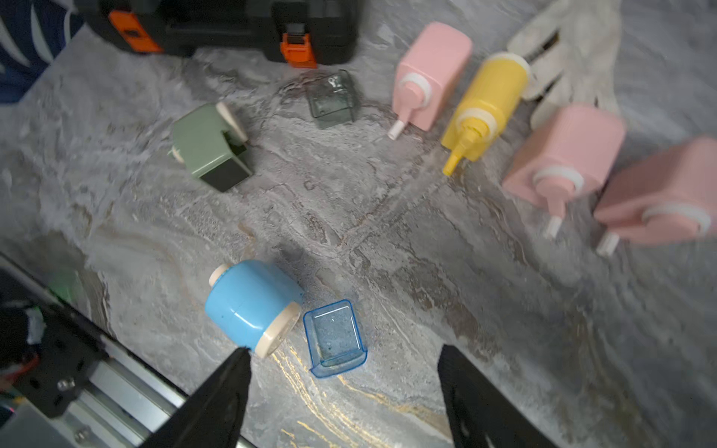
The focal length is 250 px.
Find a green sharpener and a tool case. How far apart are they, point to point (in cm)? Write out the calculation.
Green sharpener: at (207, 133), depth ~ 27.7 cm
Tool case: at (302, 33), depth ~ 31.0 cm
Difference across the image ~ 16.0 cm
Depth difference = 31.0 - 27.7 = 3.3 cm
Straight-line distance = sqrt(difference across the image**2 + depth difference**2) = sqrt(16.0**2 + 3.3**2) = 16.3 cm
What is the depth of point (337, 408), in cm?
25.0
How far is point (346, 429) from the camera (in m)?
0.245
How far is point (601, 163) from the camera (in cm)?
21.0
